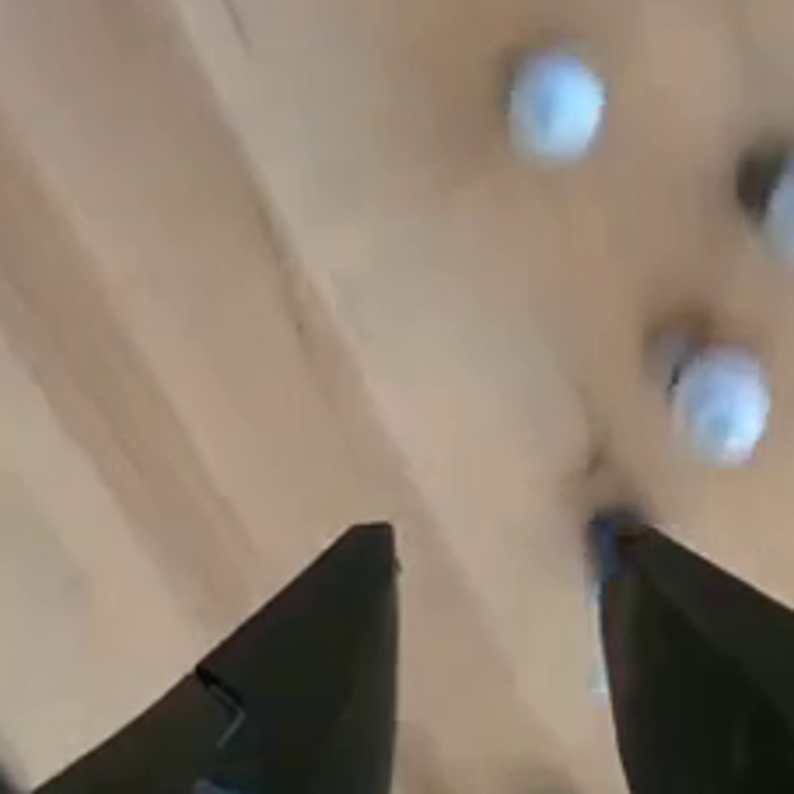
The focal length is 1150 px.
Prompt: Not the length, the width: how wide is one of the loose bottles, in centimetres? Tell me briefly.
Response: Something like 2.0 centimetres.

Prompt: What is the depth value of the loose bottles, in centimetres? Tell me briefly.
Response: Roughly 22.8 centimetres from the viewpoint.

